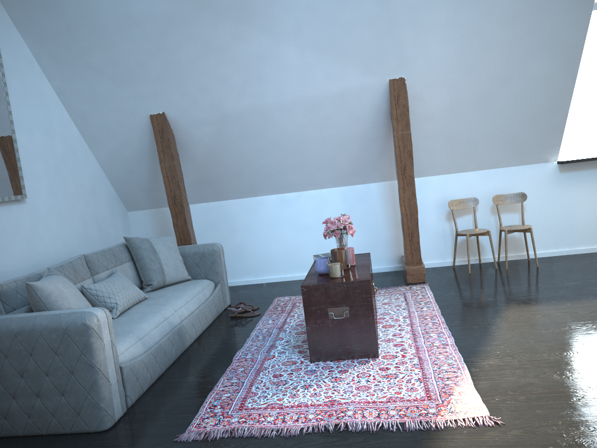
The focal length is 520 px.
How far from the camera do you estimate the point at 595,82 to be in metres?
19.2

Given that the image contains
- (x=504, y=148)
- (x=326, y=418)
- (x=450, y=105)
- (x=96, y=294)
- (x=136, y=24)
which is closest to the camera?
(x=326, y=418)

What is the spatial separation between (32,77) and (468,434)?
14.1 ft

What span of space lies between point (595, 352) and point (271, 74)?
10.6 feet

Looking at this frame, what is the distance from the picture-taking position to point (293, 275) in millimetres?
5699

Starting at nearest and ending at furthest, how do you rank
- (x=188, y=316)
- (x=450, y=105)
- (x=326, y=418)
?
1. (x=326, y=418)
2. (x=188, y=316)
3. (x=450, y=105)

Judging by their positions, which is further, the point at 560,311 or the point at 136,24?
the point at 136,24

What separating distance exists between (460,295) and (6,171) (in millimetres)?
3695

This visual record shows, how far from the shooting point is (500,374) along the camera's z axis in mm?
2737

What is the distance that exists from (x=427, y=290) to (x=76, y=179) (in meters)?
3.39

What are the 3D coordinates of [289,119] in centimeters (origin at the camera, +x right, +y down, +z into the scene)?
(-9, -98, 489)

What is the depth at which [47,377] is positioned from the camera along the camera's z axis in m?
2.63

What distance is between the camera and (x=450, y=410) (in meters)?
2.41

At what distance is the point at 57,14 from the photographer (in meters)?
4.19

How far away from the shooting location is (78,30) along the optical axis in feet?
14.1

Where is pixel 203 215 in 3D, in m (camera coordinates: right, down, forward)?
(-1.05, -0.09, 5.76)

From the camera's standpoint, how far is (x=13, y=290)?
3022mm

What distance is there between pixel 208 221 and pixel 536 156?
345 cm

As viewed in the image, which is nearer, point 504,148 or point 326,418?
point 326,418

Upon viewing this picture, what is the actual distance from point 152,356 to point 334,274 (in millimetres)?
1235

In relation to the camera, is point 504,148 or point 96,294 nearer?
point 96,294

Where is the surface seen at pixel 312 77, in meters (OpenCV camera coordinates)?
(0.13, -1.28, 4.56)

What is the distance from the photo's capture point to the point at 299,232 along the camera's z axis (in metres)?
5.63
